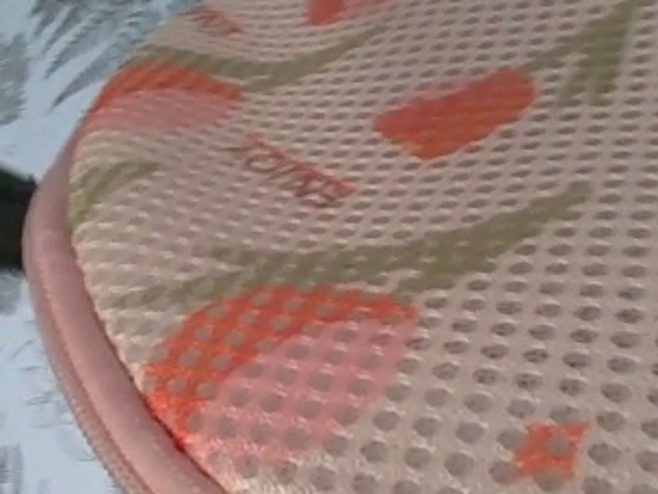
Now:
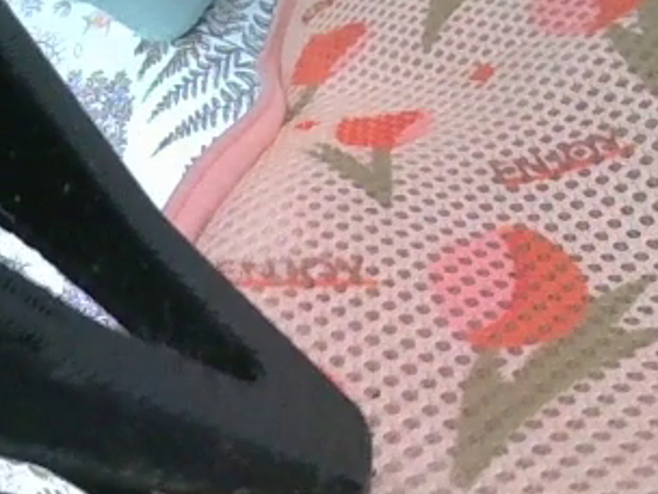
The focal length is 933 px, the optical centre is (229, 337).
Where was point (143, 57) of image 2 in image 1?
[40, 18]
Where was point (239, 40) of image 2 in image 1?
out of view
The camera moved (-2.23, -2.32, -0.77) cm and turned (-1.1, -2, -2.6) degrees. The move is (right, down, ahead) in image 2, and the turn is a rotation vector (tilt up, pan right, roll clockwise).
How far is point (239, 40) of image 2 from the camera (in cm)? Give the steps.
Match in image 1: out of view, so can't triangulate
Estimated depth ~ 34.9 cm
